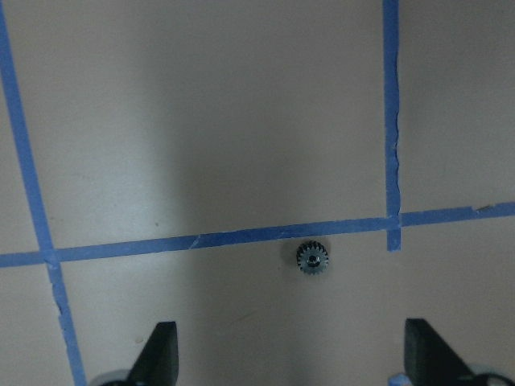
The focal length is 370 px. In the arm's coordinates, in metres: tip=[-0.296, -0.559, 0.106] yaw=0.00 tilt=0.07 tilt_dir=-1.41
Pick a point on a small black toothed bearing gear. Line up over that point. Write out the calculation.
Small black toothed bearing gear: at (311, 253)
Going straight down, the gripper lands at: (276, 248)
Offset right in the image ≈ 0.023 m
Offset up in the image ≈ 0.000 m
Image right, in the arm's axes = (cos(yaw), sin(yaw)) = (cos(0.00), sin(0.00)) = (1.000, 0.000)
Image up, in the arm's axes = (-sin(yaw), cos(yaw)) = (0.000, 1.000)
Move = offset right * image right + offset up * image up = 0.023 * (1.000, 0.000) + 0.000 * (0.000, 1.000) = (0.023, 0.000) m
Target = tip + move = (-0.296, -0.559) + (0.023, 0.000) = (-0.273, -0.559) m
Length of the move = sqrt(0.023^2 + 0.000^2) = 0.023 m
Already lined up (within 0.02 m)? 0.023 >= 0.02, so no
